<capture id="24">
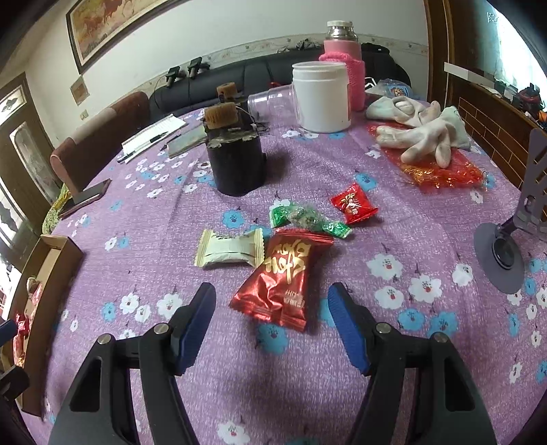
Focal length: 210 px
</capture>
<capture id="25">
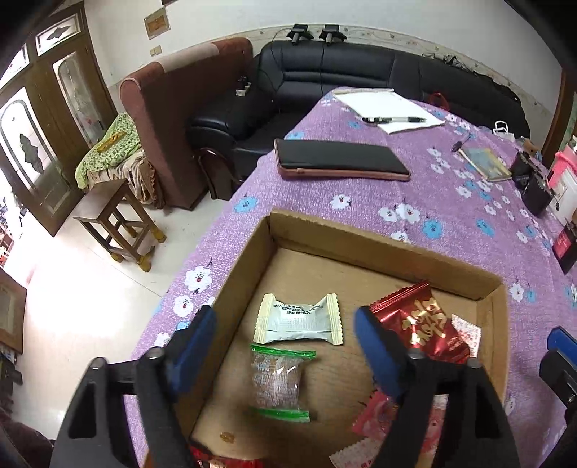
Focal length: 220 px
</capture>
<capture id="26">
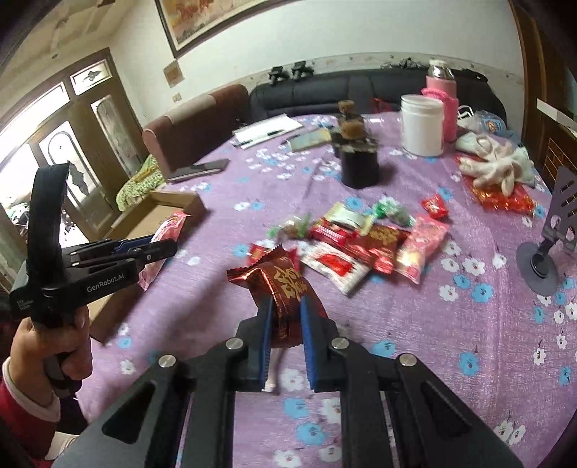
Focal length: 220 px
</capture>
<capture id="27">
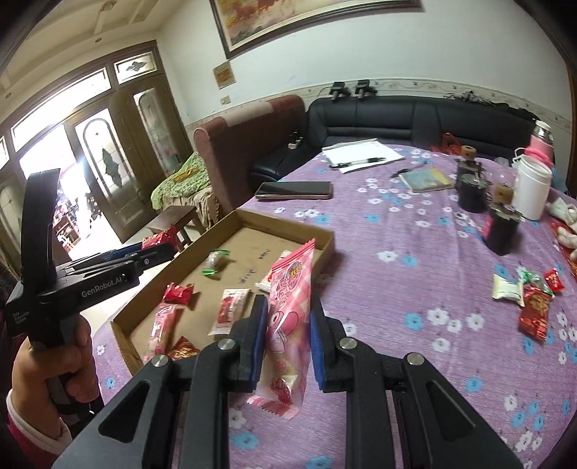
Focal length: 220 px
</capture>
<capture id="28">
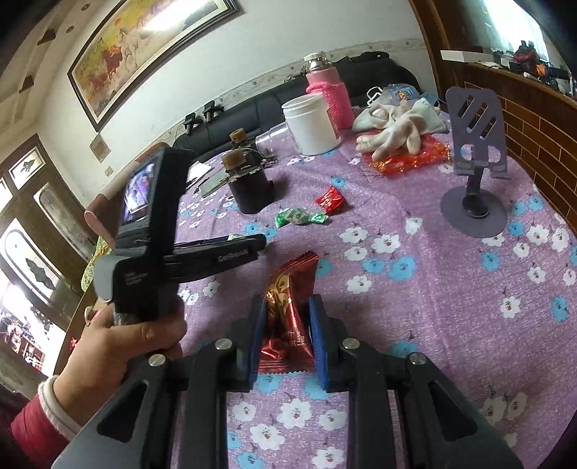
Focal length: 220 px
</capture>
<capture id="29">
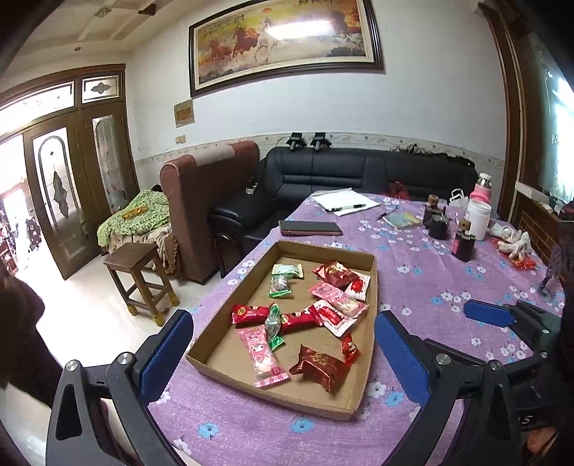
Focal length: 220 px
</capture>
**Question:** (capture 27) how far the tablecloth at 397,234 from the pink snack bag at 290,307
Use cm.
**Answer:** approximately 25.9 cm

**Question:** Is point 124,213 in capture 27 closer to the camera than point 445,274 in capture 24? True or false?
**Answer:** false

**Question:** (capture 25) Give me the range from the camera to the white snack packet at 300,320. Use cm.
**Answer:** approximately 13.4 cm

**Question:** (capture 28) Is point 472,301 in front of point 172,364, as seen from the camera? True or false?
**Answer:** false

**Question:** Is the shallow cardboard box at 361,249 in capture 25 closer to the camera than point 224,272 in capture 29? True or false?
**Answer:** true

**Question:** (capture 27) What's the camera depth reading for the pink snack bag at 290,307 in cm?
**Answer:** approximately 11.1 cm

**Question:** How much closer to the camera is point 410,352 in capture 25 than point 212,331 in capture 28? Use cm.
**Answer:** 13.6 cm

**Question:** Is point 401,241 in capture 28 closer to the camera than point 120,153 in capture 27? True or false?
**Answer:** true

